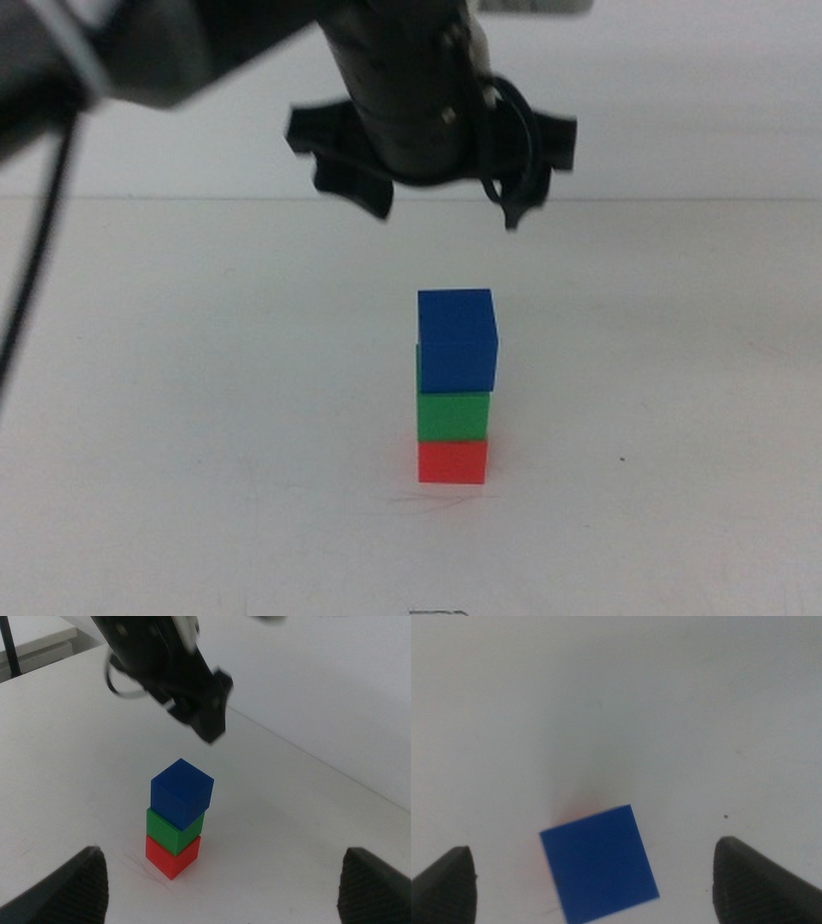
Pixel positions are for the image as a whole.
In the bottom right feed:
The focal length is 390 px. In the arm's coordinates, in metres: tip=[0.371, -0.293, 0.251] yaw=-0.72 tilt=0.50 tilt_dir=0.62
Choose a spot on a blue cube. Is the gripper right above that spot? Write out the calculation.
Blue cube: at (599, 863)
Where the gripper would land: (561, 841)
Gap right in the image ≈ 0.018 m
Gap up in the image ≈ -0.010 m
Image right, in the arm's axes = (cos(yaw), sin(yaw)) = (cos(-0.72), sin(-0.72)) = (0.752, -0.659)
Image up, in the arm's axes = (-sin(yaw), cos(yaw)) = (0.659, 0.752)
Move = gap right * image right + gap up * image up = 0.018 * (0.752, -0.659) + (-0.010) * (0.659, 0.752) = (0.007, -0.019) m
Goal = tip + move = (0.371, -0.293) + (0.007, -0.019) = (0.378, -0.312) m
Length of the move = sqrt(0.007^2 + (-0.019)^2) = 0.02025 m
Lined up (within 0.02 m)? 0.02025 >= 0.02, so no
